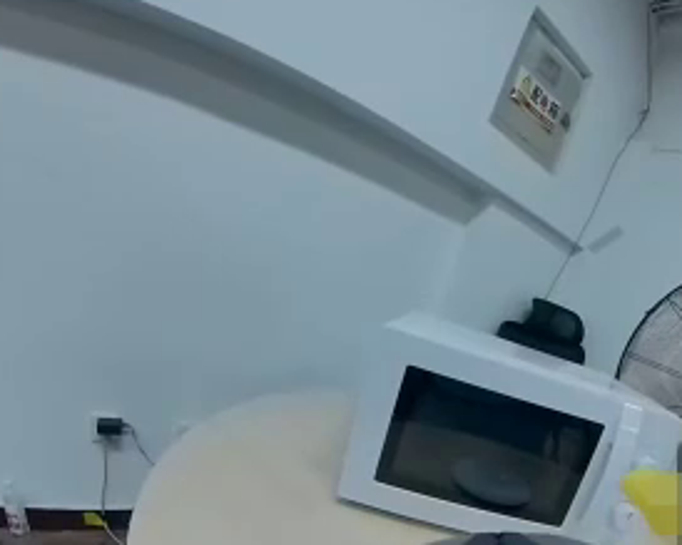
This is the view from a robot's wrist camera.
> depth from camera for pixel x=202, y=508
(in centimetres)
41.1 cm or so.
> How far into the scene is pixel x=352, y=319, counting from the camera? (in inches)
Depth: 55.8 in.
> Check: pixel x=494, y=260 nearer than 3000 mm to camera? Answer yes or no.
Yes
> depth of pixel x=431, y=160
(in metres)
Approximately 1.382 m.
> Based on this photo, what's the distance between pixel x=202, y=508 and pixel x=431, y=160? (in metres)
It's about 1.288 m.
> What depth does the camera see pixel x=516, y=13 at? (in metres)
Roughly 1.264 m from the viewpoint.
